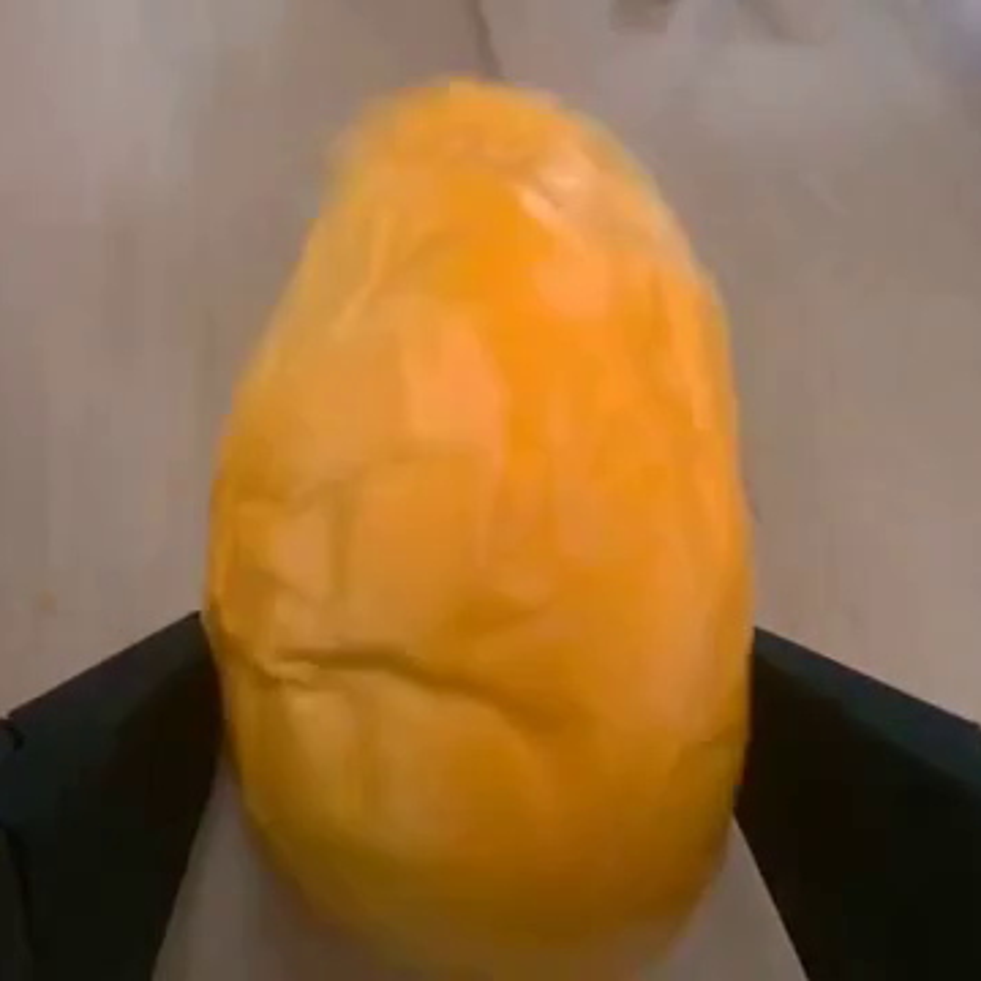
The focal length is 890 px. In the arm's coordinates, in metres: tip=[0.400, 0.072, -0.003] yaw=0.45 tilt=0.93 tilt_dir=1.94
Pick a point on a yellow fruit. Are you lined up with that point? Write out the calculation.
Yellow fruit: pixel (480, 573)
Where the gripper would land if lowered vertically: (486, 645)
Gap right in the picture: about -0.008 m
Gap up in the picture: about -0.006 m, after correcting for the viewing angle (in raw pixels, the point is above the landing spot)
Picture right, in the arm's axes = (cos(yaw), sin(yaw)) = (cos(0.45), sin(0.45)) = (0.900, 0.435)
Picture up, in the arm's axes = (-sin(yaw), cos(yaw)) = (-0.435, 0.900)
Move = gap right * picture right + gap up * picture up = -0.008 * (0.900, 0.435) + (-0.006) * (-0.435, 0.900) = (-0.005, -0.009) m
New position = tip + move = (0.400, 0.072) + (-0.005, -0.009) = (0.395, 0.063) m
Distance to move = sqrt((-0.005)^2 + (-0.009)^2) = 0.010 m
Lined up (within 0.02 m)? 0.010 < 0.02, so yes
